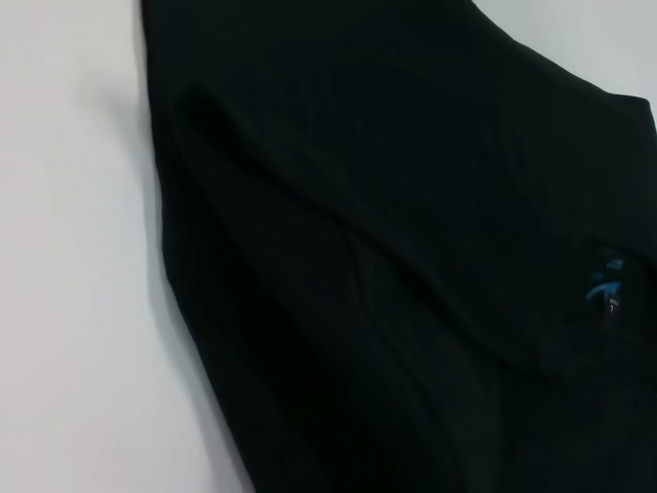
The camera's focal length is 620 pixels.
Can you tell me whether the surface at (x=139, y=124) or the surface at (x=646, y=93) is closer to the camera?
The surface at (x=139, y=124), by the look of it.
Can you tell me whether the surface at (x=50, y=119) or the surface at (x=579, y=14) is closer to the camera?
The surface at (x=50, y=119), by the look of it.
Can you tell me whether the surface at (x=115, y=17) or the surface at (x=140, y=397) is closer to the camera?
The surface at (x=140, y=397), by the look of it.
How far from the surface at (x=115, y=17) is the surface at (x=50, y=119)? Report lengths in centimetres.
Approximately 6.2 cm.
From where this photo was taken, how far away is the surface at (x=136, y=135)? Report lengths in centimetres.
Estimated at 22.9 cm.
